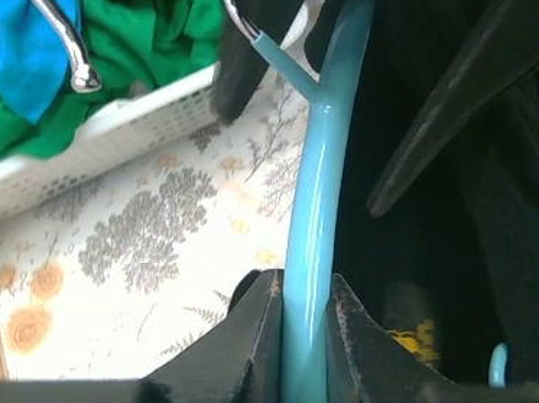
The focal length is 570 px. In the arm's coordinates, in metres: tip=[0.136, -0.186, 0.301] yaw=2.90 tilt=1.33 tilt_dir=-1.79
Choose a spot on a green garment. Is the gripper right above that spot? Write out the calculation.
Green garment: at (151, 23)
Going straight down, the gripper lands at: (302, 284)
Gap right in the picture ≈ -0.121 m
Gap up in the picture ≈ 0.244 m
Picture right, in the arm's axes = (cos(yaw), sin(yaw)) = (cos(2.90), sin(2.90)) = (-0.971, 0.239)
Picture up, in the arm's axes = (-sin(yaw), cos(yaw)) = (-0.239, -0.971)
Move = gap right · picture right + gap up · picture up = -0.121 · (-0.971, 0.239) + 0.244 · (-0.239, -0.971) = (0.059, -0.266) m
New position = tip + move = (0.136, -0.186) + (0.059, -0.266) = (0.195, -0.452) m
Length of the move = √(0.059² + (-0.266)²) = 0.272 m
Lined up (within 0.02 m)? 0.272 ≥ 0.02, so no
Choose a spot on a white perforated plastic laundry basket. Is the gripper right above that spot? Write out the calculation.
White perforated plastic laundry basket: at (124, 132)
Going straight down, the gripper lands at: (302, 284)
Gap right in the picture ≈ -0.157 m
Gap up in the picture ≈ 0.199 m
Picture right, in the arm's axes = (cos(yaw), sin(yaw)) = (cos(2.90), sin(2.90)) = (-0.971, 0.239)
Picture up, in the arm's axes = (-sin(yaw), cos(yaw)) = (-0.239, -0.971)
Move = gap right · picture right + gap up · picture up = -0.157 · (-0.971, 0.239) + 0.199 · (-0.239, -0.971) = (0.105, -0.231) m
New position = tip + move = (0.136, -0.186) + (0.105, -0.231) = (0.241, -0.417) m
Length of the move = √(0.105² + (-0.231)²) = 0.254 m
Lined up (within 0.02 m)? 0.254 ≥ 0.02, so no
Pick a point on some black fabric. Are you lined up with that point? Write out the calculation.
Black fabric: at (471, 236)
Going straight down, the gripper lands at: (302, 284)
Gap right in the picture ≈ 0.050 m
Gap up in the picture ≈ 0.022 m
Picture right, in the arm's axes = (cos(yaw), sin(yaw)) = (cos(2.90), sin(2.90)) = (-0.971, 0.239)
Picture up, in the arm's axes = (-sin(yaw), cos(yaw)) = (-0.239, -0.971)
Move = gap right · picture right + gap up · picture up = 0.050 · (-0.971, 0.239) + 0.022 · (-0.239, -0.971) = (-0.054, -0.009) m
New position = tip + move = (0.136, -0.186) + (-0.054, -0.009) = (0.082, -0.195) m
Length of the move = √((-0.054)² + (-0.009)²) = 0.055 m
Lined up (within 0.02 m)? 0.055 ≥ 0.02, so no
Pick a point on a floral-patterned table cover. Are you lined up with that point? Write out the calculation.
Floral-patterned table cover: at (111, 275)
Going straight down, the gripper lands at: (302, 284)
Gap right in the picture ≈ -0.183 m
Gap up in the picture ≈ 0.110 m
Picture right, in the arm's axes = (cos(yaw), sin(yaw)) = (cos(2.90), sin(2.90)) = (-0.971, 0.239)
Picture up, in the arm's axes = (-sin(yaw), cos(yaw)) = (-0.239, -0.971)
Move = gap right · picture right + gap up · picture up = -0.183 · (-0.971, 0.239) + 0.110 · (-0.239, -0.971) = (0.151, -0.151) m
New position = tip + move = (0.136, -0.186) + (0.151, -0.151) = (0.287, -0.337) m
Length of the move = √(0.151² + (-0.151)²) = 0.214 m
Lined up (within 0.02 m)? 0.214 ≥ 0.02, so no
